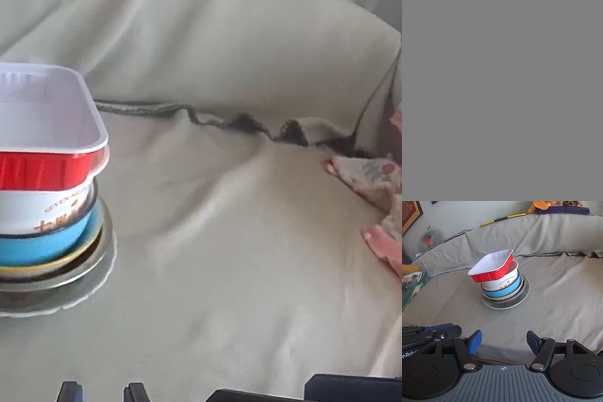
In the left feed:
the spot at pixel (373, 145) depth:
36.2 inches.
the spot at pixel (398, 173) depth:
31.2 inches.
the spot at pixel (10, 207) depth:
12.2 inches.
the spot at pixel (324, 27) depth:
34.5 inches.
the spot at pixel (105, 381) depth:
14.4 inches.
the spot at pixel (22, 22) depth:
27.3 inches.
